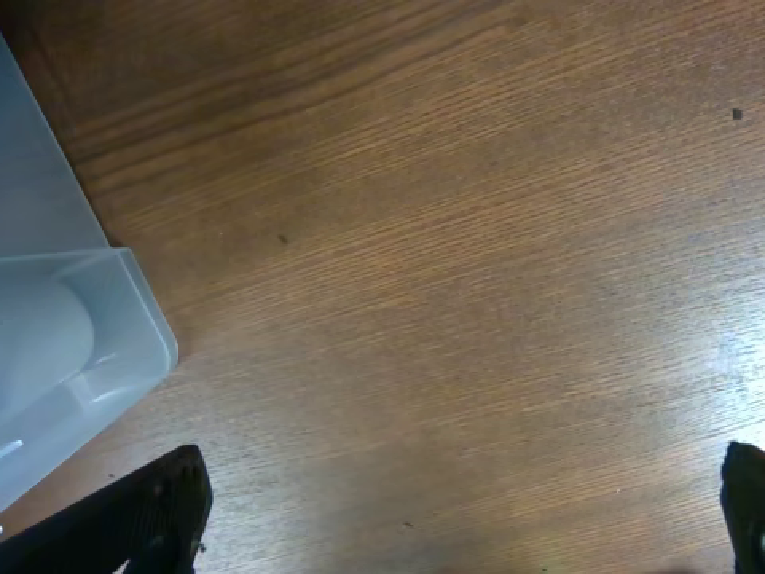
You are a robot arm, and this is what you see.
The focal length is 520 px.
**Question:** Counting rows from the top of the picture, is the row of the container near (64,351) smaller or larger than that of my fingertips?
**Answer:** smaller

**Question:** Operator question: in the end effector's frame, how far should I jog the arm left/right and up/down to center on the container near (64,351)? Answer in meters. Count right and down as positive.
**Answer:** -0.187, 0.059

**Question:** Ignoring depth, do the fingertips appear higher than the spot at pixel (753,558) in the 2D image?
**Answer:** yes

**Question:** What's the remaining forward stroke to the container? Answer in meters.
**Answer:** 0.136

